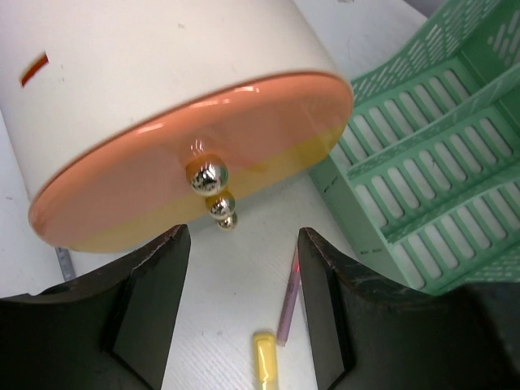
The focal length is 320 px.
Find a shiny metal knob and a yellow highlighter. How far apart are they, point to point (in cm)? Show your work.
Shiny metal knob: pixel (219, 205), depth ≈ 24.1 cm
Yellow highlighter: pixel (264, 340), depth ≈ 33.8 cm
Gap in the image plane ≈ 15.1 cm
Depth gap = 33.8 − 24.1 = 9.7 cm
Distance = √(gap in the image plane² + depth gap²) = √(15.1² + 9.7²) = 17.9 cm
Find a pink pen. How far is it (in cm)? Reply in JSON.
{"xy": [289, 301], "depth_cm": 35.8}
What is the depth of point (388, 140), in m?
0.404
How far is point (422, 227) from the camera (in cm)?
36.7
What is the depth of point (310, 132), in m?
0.233
